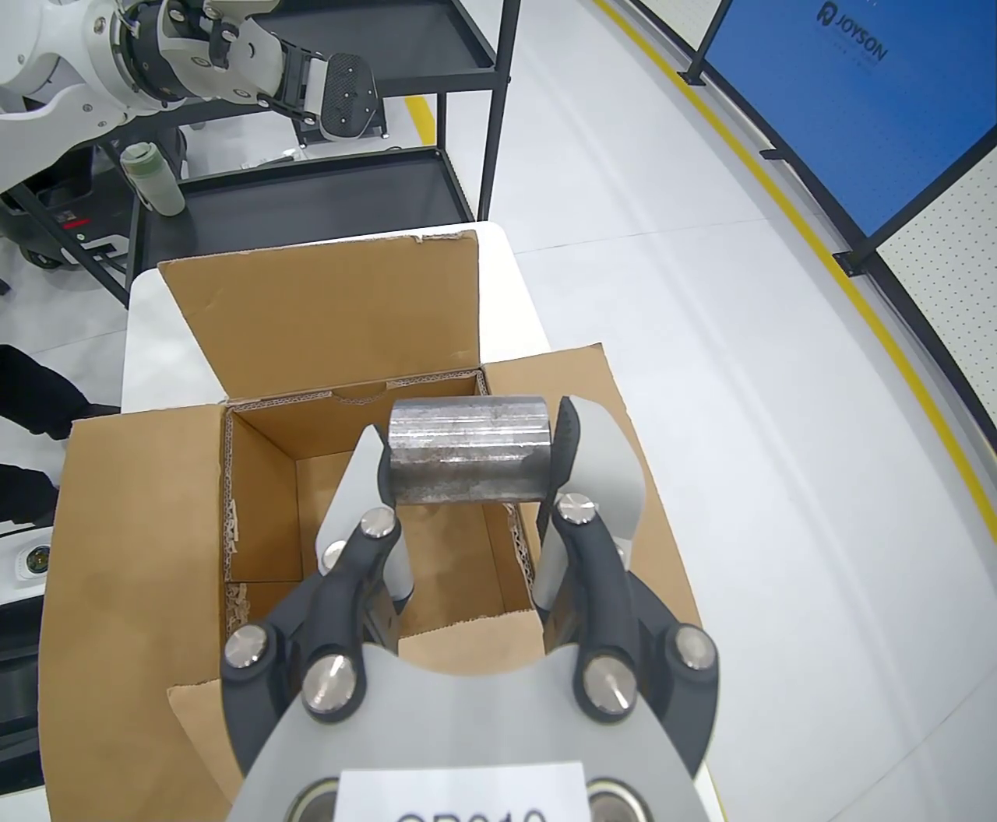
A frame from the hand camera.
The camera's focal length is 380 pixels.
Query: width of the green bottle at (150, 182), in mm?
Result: Best guess: 91 mm.
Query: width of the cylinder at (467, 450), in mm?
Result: Best guess: 33 mm.
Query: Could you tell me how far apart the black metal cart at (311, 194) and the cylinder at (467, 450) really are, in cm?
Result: Around 104.3 cm, point to point.
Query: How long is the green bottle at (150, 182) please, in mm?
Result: Maybe 165 mm.
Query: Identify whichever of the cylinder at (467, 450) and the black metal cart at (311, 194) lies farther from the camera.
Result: The black metal cart, it's more distant.
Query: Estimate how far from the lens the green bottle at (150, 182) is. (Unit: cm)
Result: Around 75.7 cm.
